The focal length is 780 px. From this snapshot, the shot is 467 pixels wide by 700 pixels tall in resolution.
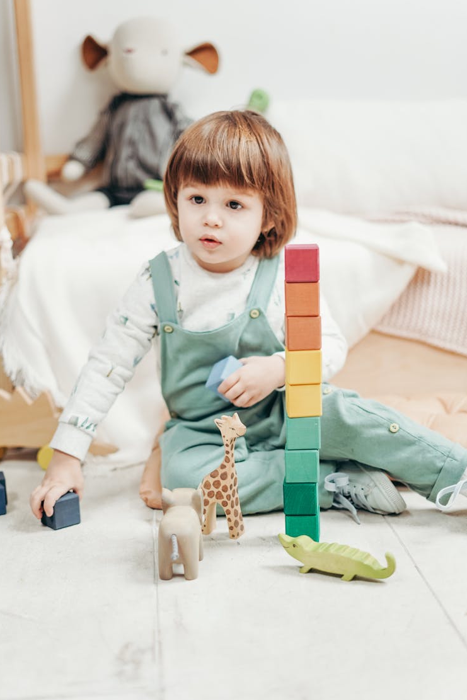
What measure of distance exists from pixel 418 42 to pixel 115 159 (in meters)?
0.79

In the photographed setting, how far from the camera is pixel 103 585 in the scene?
84 cm

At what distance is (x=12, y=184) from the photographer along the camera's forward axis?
1.77m

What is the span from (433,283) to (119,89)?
966mm

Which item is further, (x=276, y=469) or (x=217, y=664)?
(x=276, y=469)

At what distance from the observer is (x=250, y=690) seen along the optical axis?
651mm

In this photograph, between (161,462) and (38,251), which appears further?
(38,251)

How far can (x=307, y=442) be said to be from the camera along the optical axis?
86cm

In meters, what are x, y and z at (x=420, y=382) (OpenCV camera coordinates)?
(0.33, 0.06, 1.37)

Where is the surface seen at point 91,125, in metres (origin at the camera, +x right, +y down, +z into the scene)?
(-0.35, -0.55, 1.90)

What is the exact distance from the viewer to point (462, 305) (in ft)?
4.36

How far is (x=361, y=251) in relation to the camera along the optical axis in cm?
135

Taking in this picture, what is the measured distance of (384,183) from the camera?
5.39 ft

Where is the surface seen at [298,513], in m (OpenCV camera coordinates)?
(0.07, 0.19, 0.89)

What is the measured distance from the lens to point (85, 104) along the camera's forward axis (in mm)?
1894

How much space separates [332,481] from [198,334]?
267mm

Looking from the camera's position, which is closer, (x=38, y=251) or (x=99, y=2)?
(x=38, y=251)

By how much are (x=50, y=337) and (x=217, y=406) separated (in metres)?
0.33

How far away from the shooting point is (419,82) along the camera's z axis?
6.32ft

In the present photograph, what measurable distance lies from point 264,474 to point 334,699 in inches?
16.2

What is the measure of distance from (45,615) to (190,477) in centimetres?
30

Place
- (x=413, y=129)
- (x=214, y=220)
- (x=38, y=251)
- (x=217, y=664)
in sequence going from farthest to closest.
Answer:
(x=413, y=129) > (x=38, y=251) > (x=214, y=220) > (x=217, y=664)

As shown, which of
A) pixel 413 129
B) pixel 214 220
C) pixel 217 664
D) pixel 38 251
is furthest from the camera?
pixel 413 129
